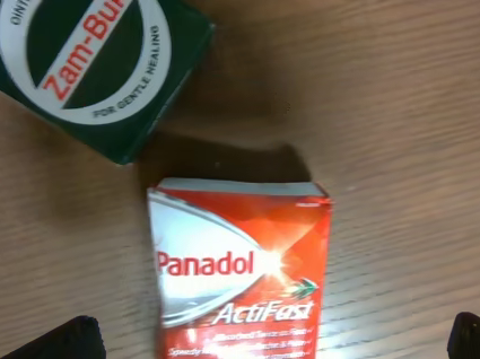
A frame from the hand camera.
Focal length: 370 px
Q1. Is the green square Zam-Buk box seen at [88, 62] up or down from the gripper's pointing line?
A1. It's up in the gripper's frame.

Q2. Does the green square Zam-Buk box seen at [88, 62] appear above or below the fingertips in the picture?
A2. The green square Zam-Buk box seen at [88, 62] appears above the fingertips in the picture.

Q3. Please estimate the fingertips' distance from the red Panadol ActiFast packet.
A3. 4.5 centimetres in a straight line.

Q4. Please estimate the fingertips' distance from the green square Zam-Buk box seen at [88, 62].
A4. 11.0 centimetres in a straight line.

